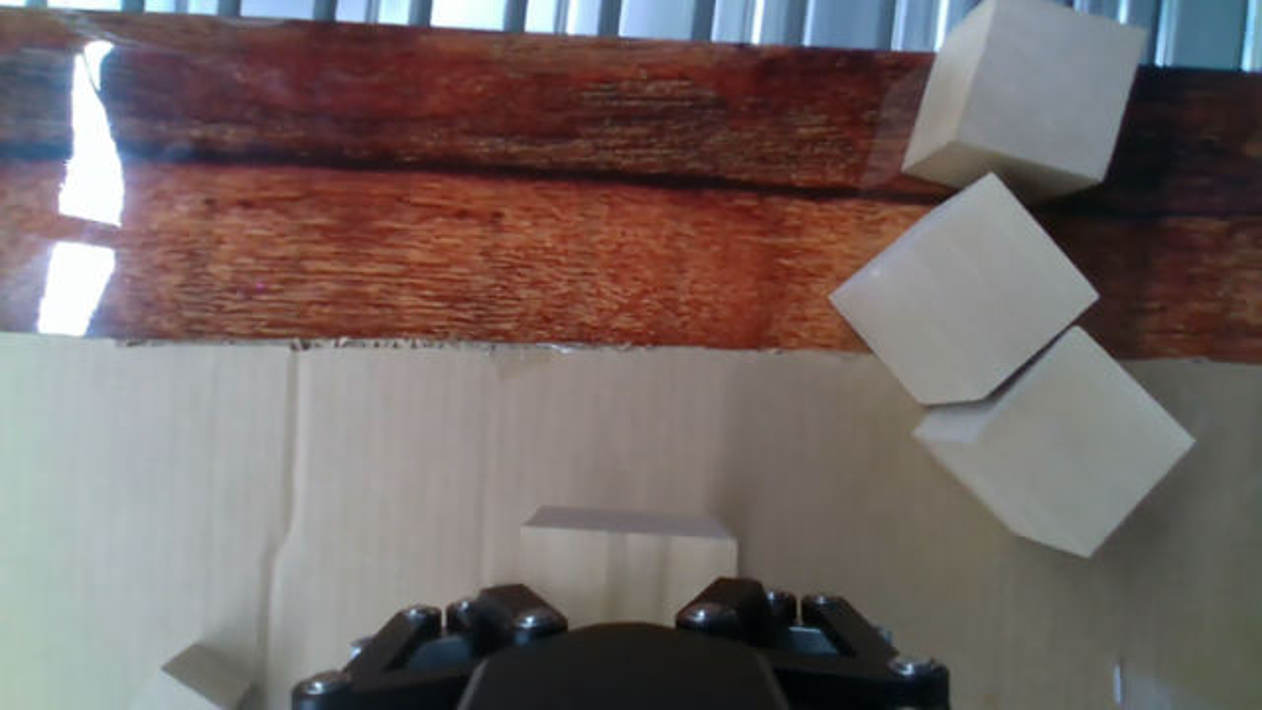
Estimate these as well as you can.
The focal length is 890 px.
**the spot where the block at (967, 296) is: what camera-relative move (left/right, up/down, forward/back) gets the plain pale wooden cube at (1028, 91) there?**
2.2 cm to the left; 7.4 cm down; 0.0 cm back

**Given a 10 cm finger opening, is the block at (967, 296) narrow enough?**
yes

